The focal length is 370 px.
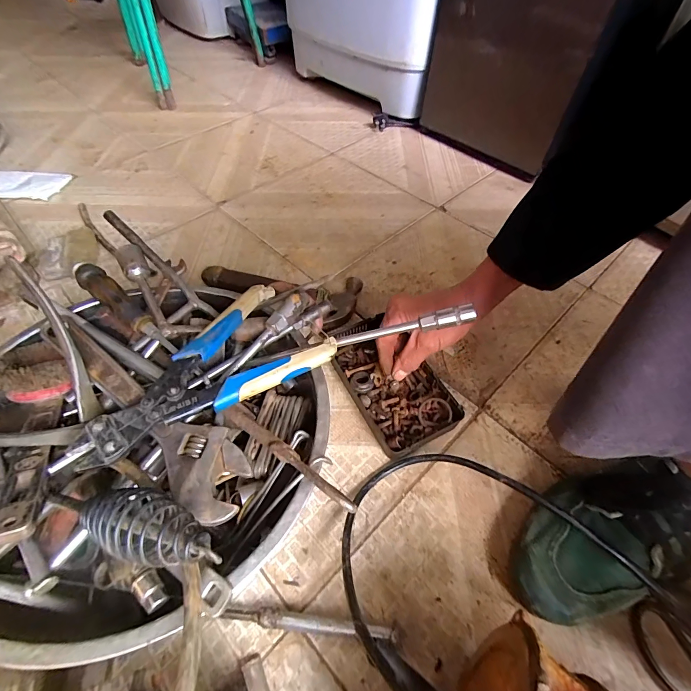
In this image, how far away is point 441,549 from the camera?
1.214 feet

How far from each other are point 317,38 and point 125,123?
576 millimetres

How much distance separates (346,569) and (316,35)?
1.183 m

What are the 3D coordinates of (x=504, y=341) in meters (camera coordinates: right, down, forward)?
(0.227, -0.006, 0.524)

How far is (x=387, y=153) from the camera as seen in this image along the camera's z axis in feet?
2.790

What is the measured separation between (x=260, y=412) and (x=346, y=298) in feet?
0.778

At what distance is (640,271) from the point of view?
0.567 meters

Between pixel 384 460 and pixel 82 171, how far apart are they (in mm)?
909

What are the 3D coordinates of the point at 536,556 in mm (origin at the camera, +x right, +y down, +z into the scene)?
(174, 192, 333)

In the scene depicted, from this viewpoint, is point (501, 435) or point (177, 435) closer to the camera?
point (177, 435)

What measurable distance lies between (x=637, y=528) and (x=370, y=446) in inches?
9.94

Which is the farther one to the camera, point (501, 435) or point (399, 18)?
point (399, 18)

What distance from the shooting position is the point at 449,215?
693 millimetres

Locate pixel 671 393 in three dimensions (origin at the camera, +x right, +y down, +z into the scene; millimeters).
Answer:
(200, 30, 224)

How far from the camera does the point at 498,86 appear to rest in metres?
1.688

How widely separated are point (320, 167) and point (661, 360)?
2.515ft

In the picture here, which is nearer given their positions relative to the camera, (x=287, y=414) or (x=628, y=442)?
(x=628, y=442)

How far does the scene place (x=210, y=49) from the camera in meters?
1.456

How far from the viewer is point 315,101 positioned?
1.054 m

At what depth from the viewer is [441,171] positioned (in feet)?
2.638

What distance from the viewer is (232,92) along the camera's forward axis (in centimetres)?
111.5

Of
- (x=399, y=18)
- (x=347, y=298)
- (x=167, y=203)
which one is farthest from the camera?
(x=399, y=18)

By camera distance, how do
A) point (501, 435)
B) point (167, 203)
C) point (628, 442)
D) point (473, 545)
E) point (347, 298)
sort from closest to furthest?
point (628, 442)
point (473, 545)
point (501, 435)
point (347, 298)
point (167, 203)
